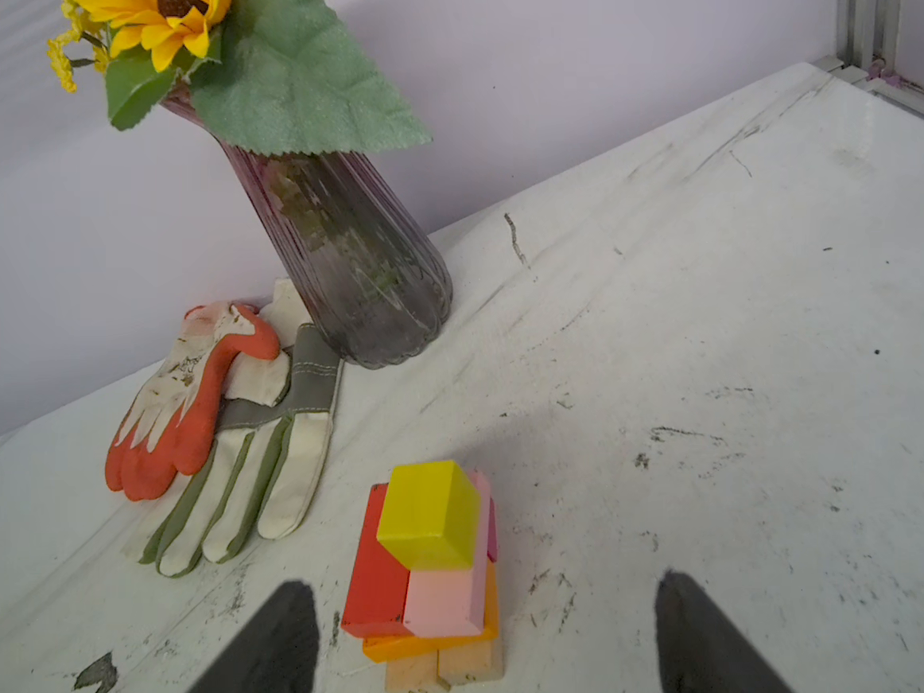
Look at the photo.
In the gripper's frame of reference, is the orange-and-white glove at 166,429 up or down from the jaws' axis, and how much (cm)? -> 17.5 cm down
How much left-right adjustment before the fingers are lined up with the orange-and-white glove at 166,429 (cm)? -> 22.8 cm left
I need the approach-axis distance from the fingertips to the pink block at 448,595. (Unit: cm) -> Roughly 7.9 cm
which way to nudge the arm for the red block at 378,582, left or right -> Left
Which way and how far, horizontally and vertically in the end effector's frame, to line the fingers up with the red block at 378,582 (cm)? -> 4.0 cm left and 11.7 cm down
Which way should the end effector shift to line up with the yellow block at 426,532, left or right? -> Left
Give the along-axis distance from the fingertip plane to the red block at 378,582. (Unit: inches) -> Roughly 3.6 in
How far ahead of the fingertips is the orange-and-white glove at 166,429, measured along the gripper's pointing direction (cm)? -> Roughly 25.5 cm
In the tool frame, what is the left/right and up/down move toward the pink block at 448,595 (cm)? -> 1.0 cm left and 10.9 cm down
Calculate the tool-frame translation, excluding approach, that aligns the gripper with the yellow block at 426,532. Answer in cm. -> 1.7 cm left and 7.8 cm down
